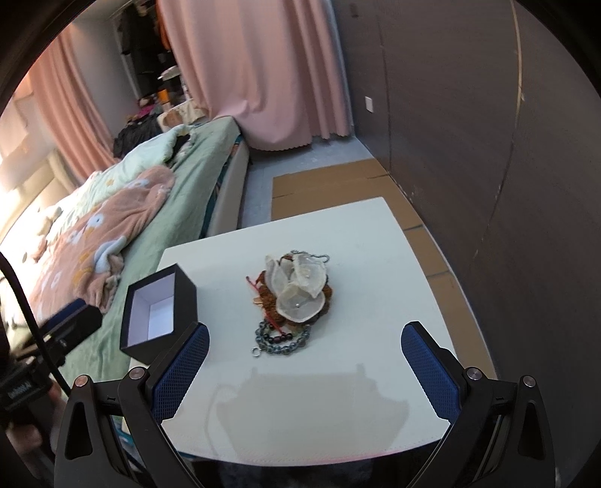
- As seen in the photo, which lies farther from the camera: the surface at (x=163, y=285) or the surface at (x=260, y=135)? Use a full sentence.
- Between the surface at (x=163, y=285) and the surface at (x=260, y=135), the object deeper in the scene is the surface at (x=260, y=135).
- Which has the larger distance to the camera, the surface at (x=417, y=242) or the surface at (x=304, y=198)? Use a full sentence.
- Of the surface at (x=417, y=242) and the surface at (x=304, y=198), the more remote from the camera is the surface at (x=304, y=198).
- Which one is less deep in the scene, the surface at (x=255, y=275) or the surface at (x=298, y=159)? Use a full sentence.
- Out of the surface at (x=255, y=275) and the surface at (x=298, y=159), closest to the camera is the surface at (x=255, y=275).
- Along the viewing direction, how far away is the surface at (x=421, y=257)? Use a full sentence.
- The camera is separated from the surface at (x=421, y=257) by 80.7 cm.
